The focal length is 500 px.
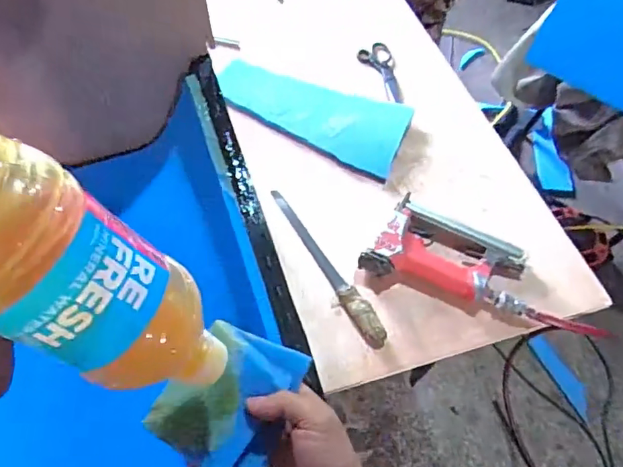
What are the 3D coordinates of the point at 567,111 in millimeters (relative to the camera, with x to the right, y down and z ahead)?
(641, -306, 1271)

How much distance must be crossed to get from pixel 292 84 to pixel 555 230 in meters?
0.49

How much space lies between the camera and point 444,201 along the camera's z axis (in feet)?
2.54

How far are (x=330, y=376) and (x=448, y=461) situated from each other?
0.75 metres

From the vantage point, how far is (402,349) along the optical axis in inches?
26.04

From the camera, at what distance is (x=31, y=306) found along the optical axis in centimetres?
20.2

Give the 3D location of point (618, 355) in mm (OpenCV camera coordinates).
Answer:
(816, 323, 1372)

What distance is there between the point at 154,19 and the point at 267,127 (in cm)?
24.2

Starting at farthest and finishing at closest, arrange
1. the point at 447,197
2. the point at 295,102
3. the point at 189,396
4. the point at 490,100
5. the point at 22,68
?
the point at 490,100 > the point at 295,102 > the point at 447,197 > the point at 22,68 > the point at 189,396

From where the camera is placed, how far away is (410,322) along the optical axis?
687 mm

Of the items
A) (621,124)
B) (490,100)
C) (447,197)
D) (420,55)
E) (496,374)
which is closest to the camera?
(447,197)

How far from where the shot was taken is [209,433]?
34.7 cm

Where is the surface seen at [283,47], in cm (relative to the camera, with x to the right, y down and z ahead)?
(-5.6, -37.0, 97.9)

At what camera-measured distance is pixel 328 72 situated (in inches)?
36.48

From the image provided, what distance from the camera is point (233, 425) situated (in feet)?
1.17

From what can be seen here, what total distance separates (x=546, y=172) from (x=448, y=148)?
99.9cm

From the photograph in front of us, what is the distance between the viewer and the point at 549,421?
1.29 metres

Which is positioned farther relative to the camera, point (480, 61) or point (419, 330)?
point (480, 61)

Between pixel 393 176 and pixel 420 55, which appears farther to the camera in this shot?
pixel 420 55

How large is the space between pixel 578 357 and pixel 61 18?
1.40 meters

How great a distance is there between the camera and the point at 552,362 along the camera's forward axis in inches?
52.90

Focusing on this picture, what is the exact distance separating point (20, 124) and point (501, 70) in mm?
1328
